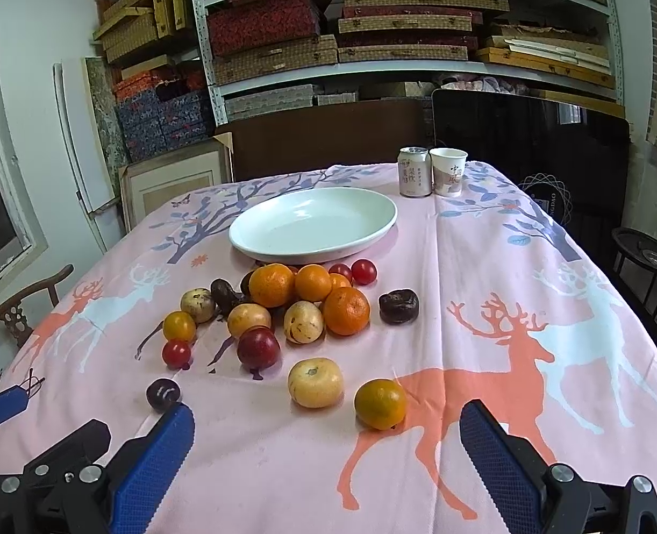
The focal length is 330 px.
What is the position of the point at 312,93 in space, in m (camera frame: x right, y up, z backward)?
(-0.070, 0.766, -1.312)

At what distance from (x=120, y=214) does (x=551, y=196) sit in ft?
6.920

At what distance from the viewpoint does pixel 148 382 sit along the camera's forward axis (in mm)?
291

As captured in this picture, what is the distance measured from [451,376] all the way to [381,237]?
0.229m

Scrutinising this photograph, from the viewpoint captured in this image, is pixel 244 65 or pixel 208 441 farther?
pixel 244 65

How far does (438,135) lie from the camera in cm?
118.6

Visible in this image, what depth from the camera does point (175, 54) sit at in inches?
56.52

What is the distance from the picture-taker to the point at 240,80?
125.3 centimetres

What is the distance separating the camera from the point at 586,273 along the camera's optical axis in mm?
328

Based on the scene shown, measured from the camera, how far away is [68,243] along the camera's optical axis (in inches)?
46.60

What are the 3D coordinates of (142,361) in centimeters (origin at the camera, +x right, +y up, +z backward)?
(-20.9, -10.0, -31.9)

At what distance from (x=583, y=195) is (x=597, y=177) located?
11.9 cm

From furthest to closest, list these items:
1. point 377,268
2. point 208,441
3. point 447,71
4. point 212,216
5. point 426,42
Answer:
1. point 447,71
2. point 426,42
3. point 212,216
4. point 377,268
5. point 208,441

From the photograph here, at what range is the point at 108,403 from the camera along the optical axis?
0.872 feet

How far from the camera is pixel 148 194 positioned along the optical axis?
144.8 cm

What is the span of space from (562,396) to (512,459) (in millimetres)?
210

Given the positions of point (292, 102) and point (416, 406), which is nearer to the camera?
point (416, 406)
